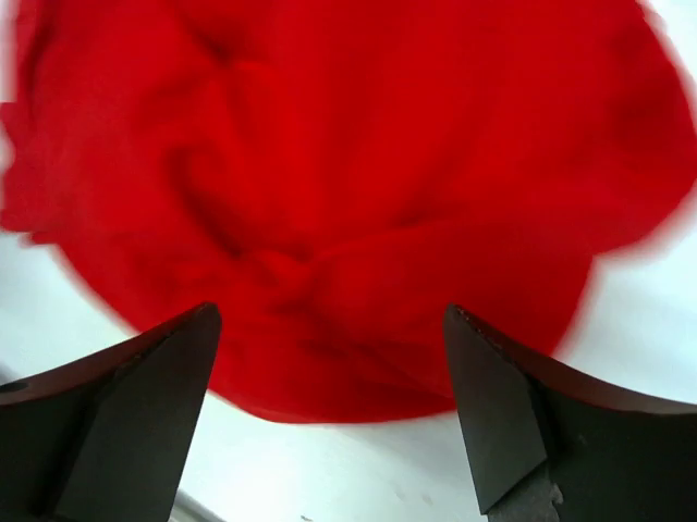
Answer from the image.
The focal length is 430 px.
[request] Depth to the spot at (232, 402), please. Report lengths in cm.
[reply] 28.0 centimeters
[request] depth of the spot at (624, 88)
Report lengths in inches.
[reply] 6.8 inches
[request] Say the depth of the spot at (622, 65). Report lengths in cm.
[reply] 17.2 centimeters
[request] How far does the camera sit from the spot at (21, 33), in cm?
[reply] 25.9 centimeters
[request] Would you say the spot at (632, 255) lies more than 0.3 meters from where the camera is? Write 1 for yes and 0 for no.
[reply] 0
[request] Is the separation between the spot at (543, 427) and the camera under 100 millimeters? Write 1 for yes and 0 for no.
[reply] 1
